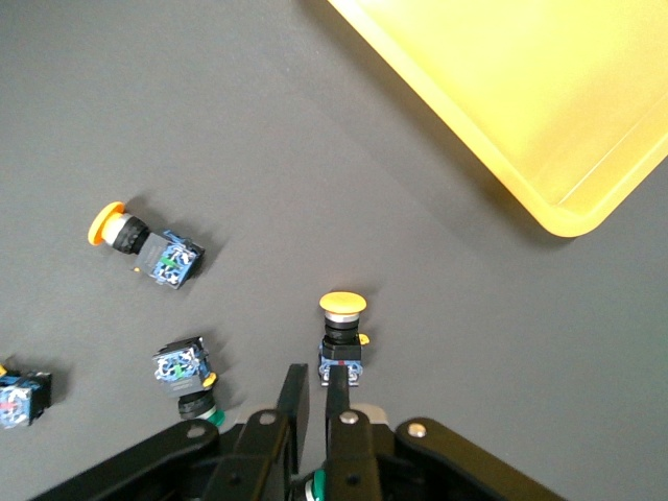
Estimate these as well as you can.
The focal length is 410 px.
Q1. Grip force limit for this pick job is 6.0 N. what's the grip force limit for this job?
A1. 6.0 N

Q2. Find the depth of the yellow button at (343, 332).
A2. 33.7 centimetres

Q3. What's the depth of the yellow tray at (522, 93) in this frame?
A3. 33.8 centimetres

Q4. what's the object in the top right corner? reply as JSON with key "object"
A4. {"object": "yellow tray"}

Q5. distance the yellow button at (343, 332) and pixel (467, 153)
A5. 18.4 centimetres

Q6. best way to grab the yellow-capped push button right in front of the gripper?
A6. by its body, without pressing the cap

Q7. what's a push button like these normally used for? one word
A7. switching

